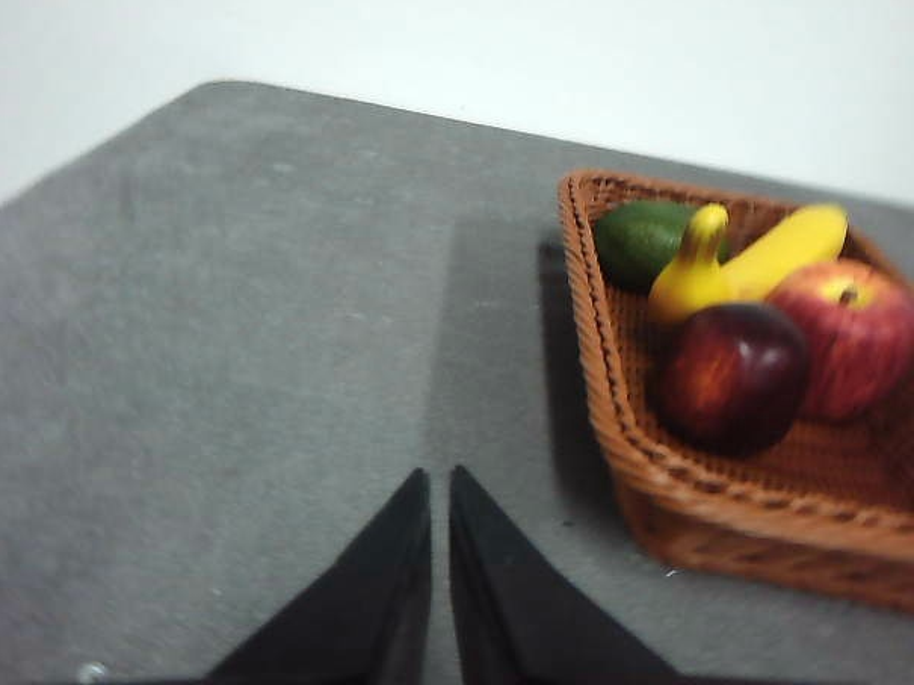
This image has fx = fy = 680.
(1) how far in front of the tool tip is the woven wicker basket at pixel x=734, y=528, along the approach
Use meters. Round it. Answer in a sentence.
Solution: Along where the gripper points, the separation between its tips and the woven wicker basket at pixel x=734, y=528 is 0.08 meters.
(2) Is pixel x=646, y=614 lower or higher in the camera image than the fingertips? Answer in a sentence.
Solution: In the camera image, pixel x=646, y=614 appears lower than the fingertips.
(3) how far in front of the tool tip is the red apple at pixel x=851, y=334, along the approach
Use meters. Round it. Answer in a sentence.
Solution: Along where the gripper points, the separation between its tips and the red apple at pixel x=851, y=334 is 0.18 meters.
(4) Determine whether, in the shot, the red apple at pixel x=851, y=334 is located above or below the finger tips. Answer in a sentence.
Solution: The red apple at pixel x=851, y=334 appears above the finger tips in the shot.
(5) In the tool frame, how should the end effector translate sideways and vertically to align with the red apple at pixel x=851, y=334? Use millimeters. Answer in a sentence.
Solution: To line the gripper up with the red apple at pixel x=851, y=334 in its own frame, it should move 181 millimeters to the right and 41 millimeters down.
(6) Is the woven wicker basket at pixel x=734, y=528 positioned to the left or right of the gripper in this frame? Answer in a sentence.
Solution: To line up with the woven wicker basket at pixel x=734, y=528, the gripper must shift right.
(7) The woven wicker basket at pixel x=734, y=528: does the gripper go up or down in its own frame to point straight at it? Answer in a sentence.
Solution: For pointing at the woven wicker basket at pixel x=734, y=528, the required vertical shift in the end effector's frame is down.
